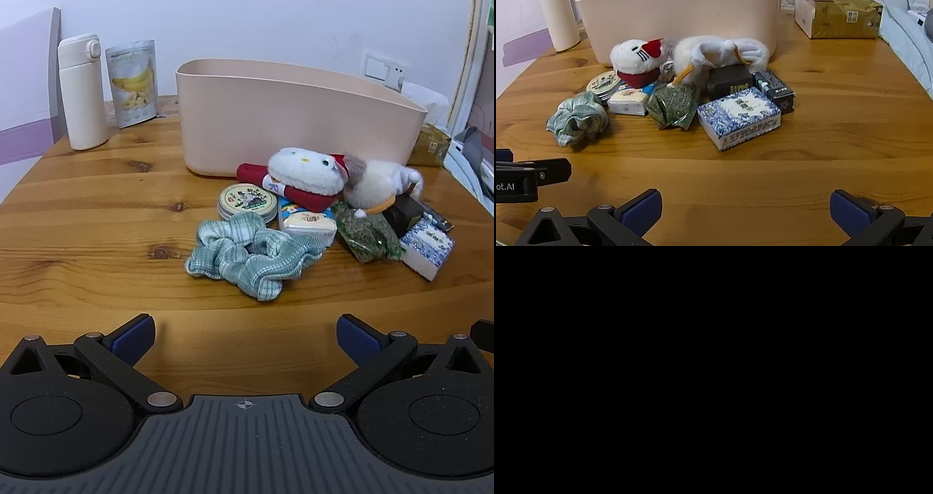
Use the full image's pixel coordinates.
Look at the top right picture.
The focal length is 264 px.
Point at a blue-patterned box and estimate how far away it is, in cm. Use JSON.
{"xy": [741, 115], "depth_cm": 22.9}
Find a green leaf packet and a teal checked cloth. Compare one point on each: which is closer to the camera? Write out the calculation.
Green leaf packet: at (674, 104), depth ≈ 23.5 cm
Teal checked cloth: at (576, 121), depth ≈ 21.1 cm
Comparison: 21.1 < 23.5
Answer: teal checked cloth
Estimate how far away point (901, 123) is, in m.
0.250
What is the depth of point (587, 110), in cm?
22.3
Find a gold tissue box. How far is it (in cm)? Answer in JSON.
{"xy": [837, 14], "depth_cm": 37.4}
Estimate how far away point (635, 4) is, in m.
0.269
